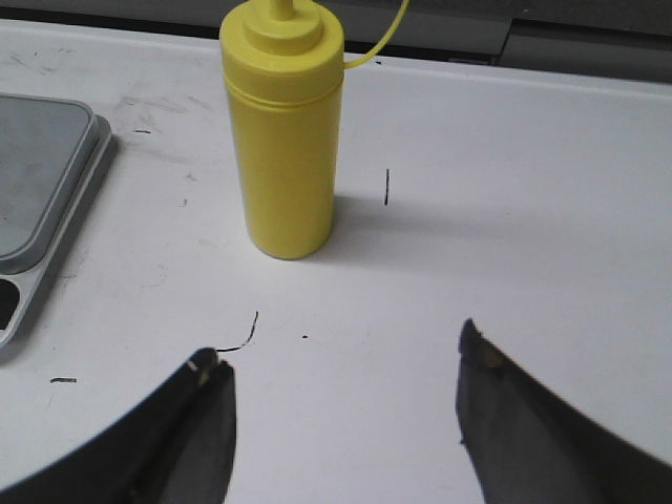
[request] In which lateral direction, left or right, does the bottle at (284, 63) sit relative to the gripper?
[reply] left
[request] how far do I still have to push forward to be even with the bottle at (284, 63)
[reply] 6in
